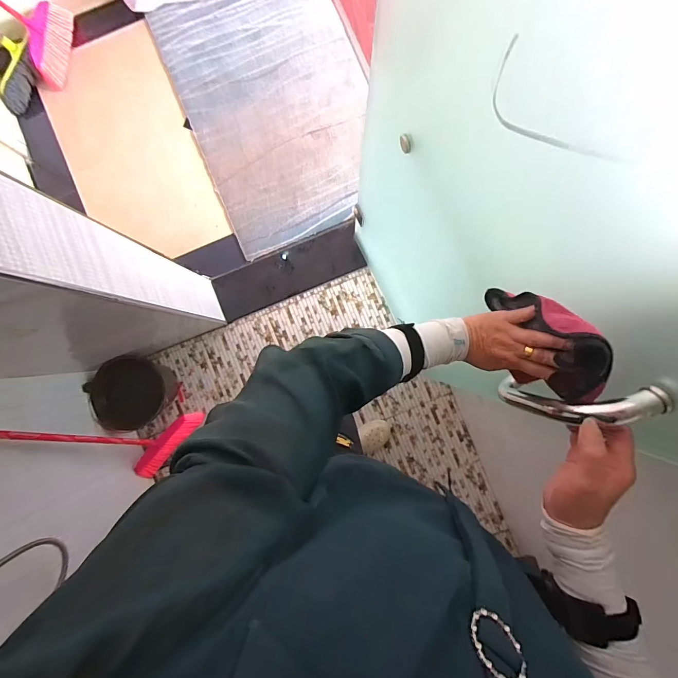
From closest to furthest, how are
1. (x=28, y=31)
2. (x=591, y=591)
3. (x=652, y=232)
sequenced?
1. (x=591, y=591)
2. (x=652, y=232)
3. (x=28, y=31)

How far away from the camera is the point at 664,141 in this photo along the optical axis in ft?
1.521

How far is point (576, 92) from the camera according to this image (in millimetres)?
479

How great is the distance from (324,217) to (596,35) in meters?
1.036

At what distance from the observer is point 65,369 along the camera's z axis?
1.093 m

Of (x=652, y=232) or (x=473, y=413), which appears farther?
(x=473, y=413)

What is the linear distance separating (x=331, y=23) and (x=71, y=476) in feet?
6.482

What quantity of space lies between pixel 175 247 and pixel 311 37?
1.065 m

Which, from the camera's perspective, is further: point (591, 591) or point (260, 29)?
point (260, 29)

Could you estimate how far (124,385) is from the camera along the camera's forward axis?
1.209 meters

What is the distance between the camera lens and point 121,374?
1208mm

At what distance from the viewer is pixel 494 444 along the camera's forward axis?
134.7cm

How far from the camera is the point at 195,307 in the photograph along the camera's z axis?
3.676ft

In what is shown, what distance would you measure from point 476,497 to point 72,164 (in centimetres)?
218.4

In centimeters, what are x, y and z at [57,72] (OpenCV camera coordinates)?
(-117.9, -111.6, 139.0)

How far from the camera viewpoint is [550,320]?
35.4cm

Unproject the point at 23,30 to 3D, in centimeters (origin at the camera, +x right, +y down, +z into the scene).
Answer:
(-129.1, -126.4, 135.9)

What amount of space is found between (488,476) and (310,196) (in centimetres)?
135.8

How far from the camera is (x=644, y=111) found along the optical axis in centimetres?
46.3

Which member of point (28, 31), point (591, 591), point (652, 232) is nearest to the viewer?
point (591, 591)

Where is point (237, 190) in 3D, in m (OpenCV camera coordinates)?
(-0.420, -0.614, 1.373)

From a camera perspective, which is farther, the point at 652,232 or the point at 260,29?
the point at 260,29

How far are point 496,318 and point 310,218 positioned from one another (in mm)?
1104
